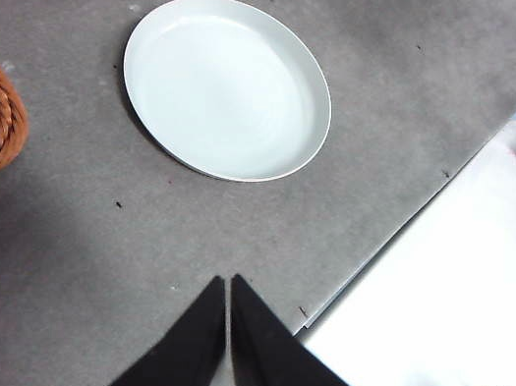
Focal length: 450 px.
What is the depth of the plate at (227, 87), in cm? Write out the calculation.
True span: about 18.8 cm
Edges: (138, 23), (314, 155)
Span in pixels = sqrt((314 - 138)^2 + (155 - 23)^2) = 220 px
Depth = focal length * true span / span in pixels = 450 * 18.8 / 220 = 38.5 cm
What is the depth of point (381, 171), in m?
0.424
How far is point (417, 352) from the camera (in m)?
0.364
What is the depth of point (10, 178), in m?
0.308
